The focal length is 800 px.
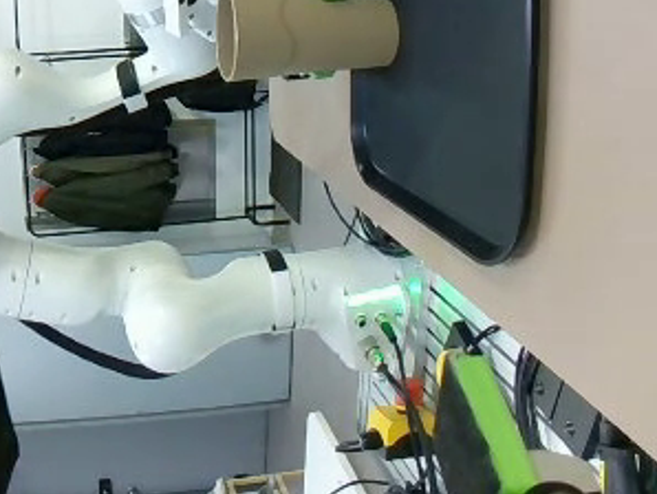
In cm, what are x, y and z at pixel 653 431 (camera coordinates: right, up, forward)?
(20.2, -11.4, 46.2)

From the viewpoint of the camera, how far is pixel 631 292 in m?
0.474

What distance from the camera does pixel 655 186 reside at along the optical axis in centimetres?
44.0

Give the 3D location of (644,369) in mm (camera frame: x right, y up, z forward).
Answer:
(197, -78, 472)

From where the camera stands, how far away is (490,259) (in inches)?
23.71

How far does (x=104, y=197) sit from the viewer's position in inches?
157.50

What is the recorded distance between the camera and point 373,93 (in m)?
0.807

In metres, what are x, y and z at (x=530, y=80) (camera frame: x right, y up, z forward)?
(0.138, 0.108, 0.525)

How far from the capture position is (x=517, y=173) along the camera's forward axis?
56.3cm

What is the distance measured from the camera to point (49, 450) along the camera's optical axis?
4.437m

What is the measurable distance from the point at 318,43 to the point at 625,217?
0.317 meters

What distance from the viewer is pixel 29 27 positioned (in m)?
3.967

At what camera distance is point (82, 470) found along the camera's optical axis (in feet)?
14.799
